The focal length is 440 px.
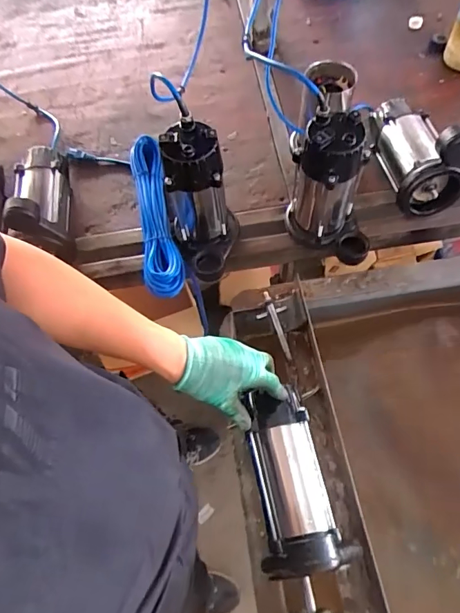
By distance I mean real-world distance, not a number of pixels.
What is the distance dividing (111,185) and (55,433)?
2.303ft

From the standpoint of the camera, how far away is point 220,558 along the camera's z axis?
52.46 inches

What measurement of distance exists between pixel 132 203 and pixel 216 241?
213 mm

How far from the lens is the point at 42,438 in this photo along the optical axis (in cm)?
28.9

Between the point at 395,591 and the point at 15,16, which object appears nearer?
the point at 395,591

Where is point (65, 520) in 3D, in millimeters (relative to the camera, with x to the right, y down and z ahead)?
(-107, 139, 285)

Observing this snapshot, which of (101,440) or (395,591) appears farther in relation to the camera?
(395,591)

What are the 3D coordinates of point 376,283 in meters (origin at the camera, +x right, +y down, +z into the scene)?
(0.251, -0.040, 0.767)

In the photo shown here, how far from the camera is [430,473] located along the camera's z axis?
76.3cm

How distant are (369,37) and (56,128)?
769 millimetres

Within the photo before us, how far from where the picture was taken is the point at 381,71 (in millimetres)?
1024

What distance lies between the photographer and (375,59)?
1045 millimetres

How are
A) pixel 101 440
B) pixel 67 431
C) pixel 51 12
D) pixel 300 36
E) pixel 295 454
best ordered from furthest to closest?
1. pixel 51 12
2. pixel 300 36
3. pixel 295 454
4. pixel 101 440
5. pixel 67 431

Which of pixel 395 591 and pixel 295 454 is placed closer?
pixel 295 454

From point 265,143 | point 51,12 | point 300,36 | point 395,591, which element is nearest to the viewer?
point 395,591

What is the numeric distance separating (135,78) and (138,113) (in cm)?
10.6

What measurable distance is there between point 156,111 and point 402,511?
951 mm

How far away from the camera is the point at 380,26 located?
1.09 metres

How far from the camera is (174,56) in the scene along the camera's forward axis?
108.0cm

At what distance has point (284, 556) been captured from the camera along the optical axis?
0.52 metres

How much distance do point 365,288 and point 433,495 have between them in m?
0.37

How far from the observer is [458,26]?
90.8 centimetres

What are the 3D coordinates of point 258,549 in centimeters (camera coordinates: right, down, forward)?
(3.9, 33.4, 60.6)
